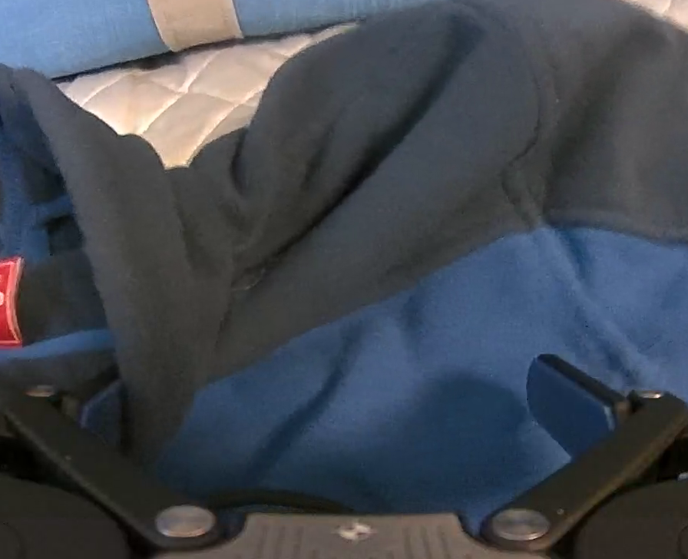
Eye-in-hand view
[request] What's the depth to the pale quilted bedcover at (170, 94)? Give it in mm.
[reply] 290
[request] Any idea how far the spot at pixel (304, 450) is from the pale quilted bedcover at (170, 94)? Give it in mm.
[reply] 211
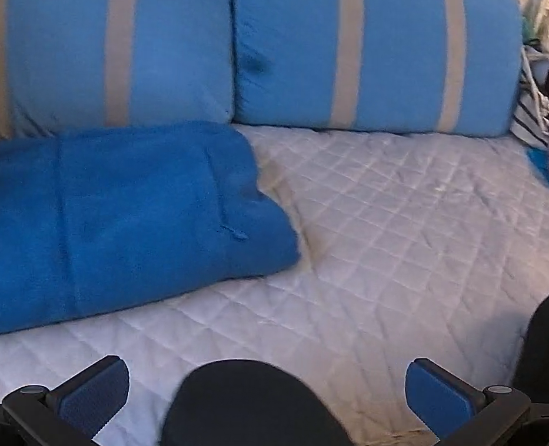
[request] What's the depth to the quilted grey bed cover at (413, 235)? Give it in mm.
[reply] 597
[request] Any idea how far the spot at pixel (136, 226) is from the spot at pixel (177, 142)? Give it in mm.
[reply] 185
